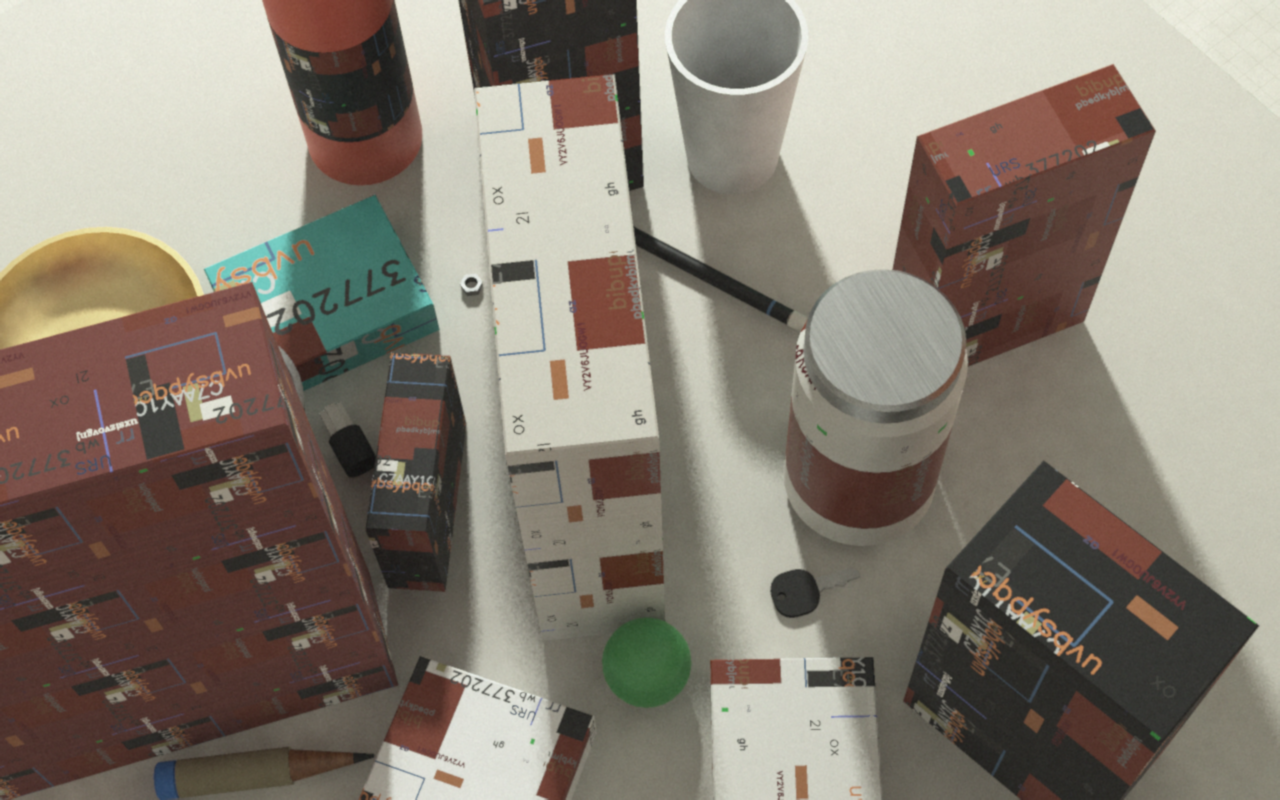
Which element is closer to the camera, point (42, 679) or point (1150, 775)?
point (42, 679)

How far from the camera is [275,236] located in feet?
3.31

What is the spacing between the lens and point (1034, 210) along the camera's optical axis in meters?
0.85

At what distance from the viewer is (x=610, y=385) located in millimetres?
737

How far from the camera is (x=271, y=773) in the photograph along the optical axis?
34.35 inches

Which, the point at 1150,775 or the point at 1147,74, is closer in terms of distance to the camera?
the point at 1150,775

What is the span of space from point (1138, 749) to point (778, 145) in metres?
0.38

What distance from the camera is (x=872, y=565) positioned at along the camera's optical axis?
92.5 cm

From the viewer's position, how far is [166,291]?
3.234 ft

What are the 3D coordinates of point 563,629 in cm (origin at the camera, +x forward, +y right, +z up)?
(90.1, -3.5, -10.4)

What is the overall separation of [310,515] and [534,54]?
0.27 m

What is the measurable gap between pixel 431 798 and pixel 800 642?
18.2cm

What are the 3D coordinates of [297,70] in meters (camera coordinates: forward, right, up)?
(0.941, -0.162, 0.156)

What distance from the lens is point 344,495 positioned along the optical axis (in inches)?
37.28

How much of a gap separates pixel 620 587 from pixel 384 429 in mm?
126

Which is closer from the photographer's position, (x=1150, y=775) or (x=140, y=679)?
(x=140, y=679)

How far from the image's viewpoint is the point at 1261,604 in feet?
2.99
